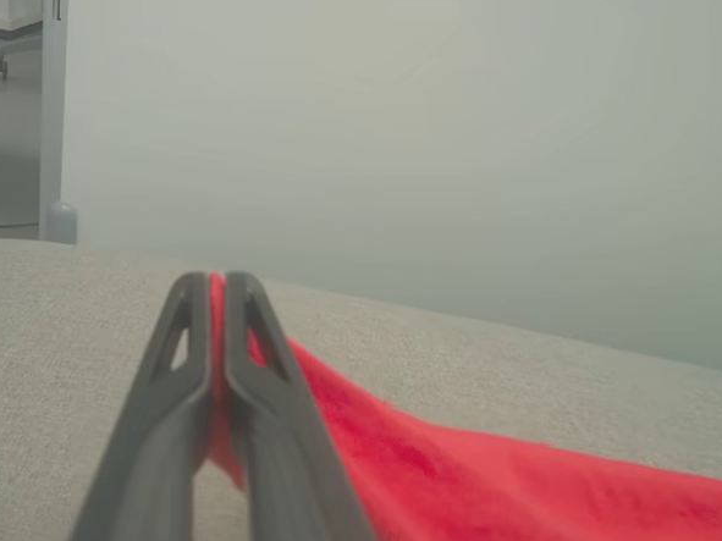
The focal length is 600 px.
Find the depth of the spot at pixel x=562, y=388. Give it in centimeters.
Somewhere near 42.0 centimetres.
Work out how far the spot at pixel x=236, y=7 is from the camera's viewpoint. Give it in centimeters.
That's 60.4 centimetres.
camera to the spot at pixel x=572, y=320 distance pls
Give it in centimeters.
Close to 80.7 centimetres.
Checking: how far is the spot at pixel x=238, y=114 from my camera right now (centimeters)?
Roughly 66.4 centimetres from the viewpoint.
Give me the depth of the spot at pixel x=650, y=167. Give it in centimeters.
71.4 centimetres from the camera.
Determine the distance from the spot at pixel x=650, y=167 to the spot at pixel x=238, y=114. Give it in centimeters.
Estimated: 44.6 centimetres.
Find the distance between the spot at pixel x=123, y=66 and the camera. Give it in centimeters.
Depth: 62.8 centimetres.
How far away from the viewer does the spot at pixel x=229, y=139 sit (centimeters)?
67.9 centimetres from the camera.
